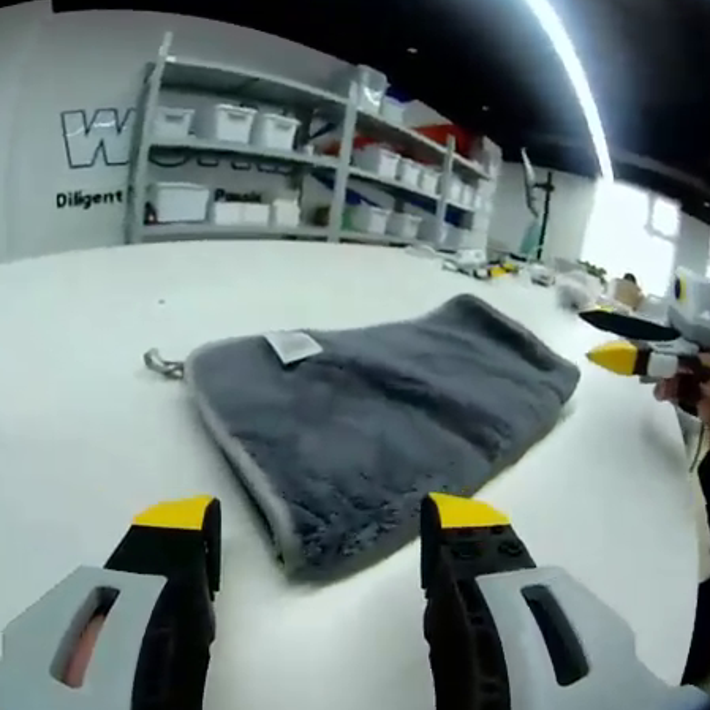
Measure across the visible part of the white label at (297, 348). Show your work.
Physical size ≈ 3.6 cm
Endpoints: (272, 348), (321, 348)
Apparent size = 321 - 272 = 49 px
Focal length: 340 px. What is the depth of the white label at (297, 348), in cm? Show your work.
Depth = focal length · physical size / apparent size = 340 · 3.6 / 49 = 25.0 cm
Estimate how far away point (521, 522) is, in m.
0.147
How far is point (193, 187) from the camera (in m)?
2.093
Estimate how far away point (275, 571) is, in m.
0.118
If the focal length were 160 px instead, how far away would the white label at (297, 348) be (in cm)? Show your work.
Depth = focal length · physical size / apparent size = 160 · 3.6 / 49 = 11.8 cm
